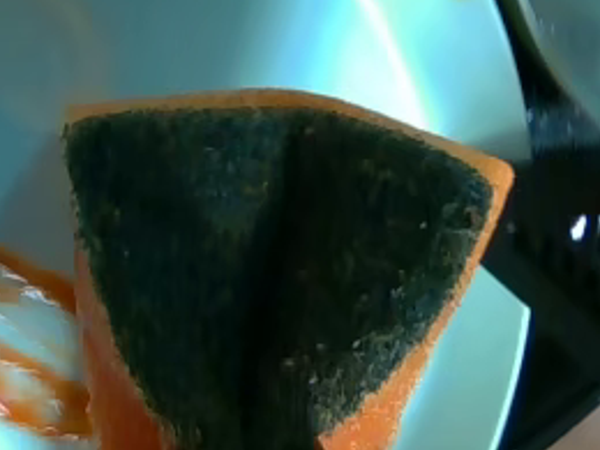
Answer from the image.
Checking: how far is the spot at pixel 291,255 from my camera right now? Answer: 8.5 centimetres
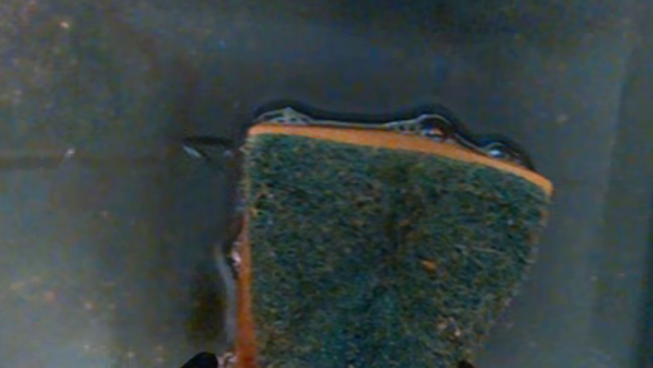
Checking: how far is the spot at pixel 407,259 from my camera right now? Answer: 8.0 centimetres
